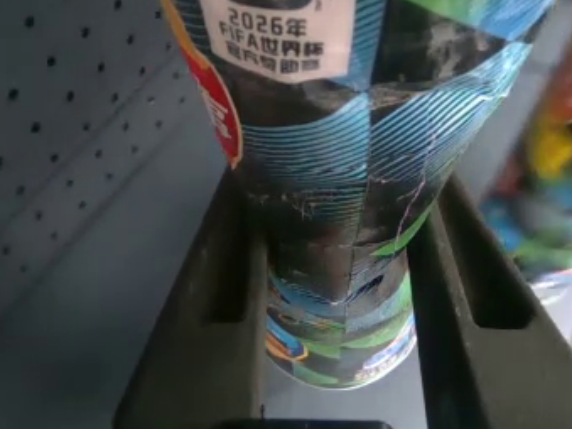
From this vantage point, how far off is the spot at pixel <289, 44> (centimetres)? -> 5.4 centimetres.
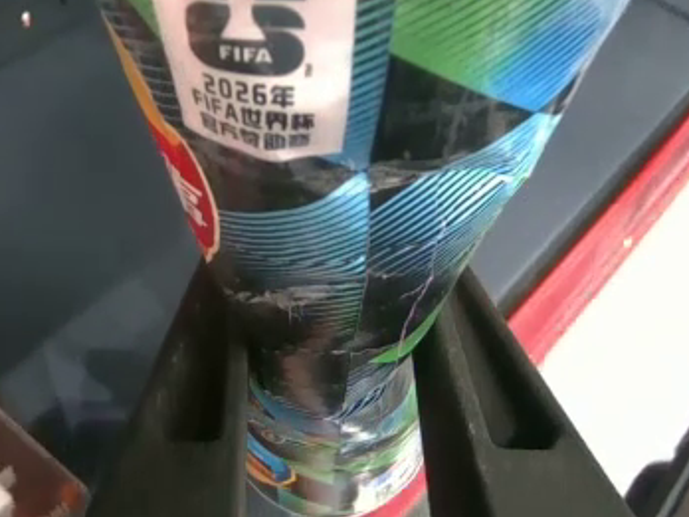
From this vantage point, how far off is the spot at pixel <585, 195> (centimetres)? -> 36.2 centimetres.
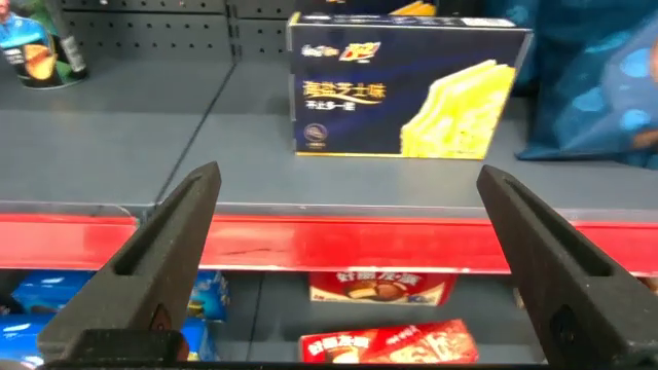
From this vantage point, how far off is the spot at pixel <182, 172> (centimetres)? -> 26.8 centimetres.
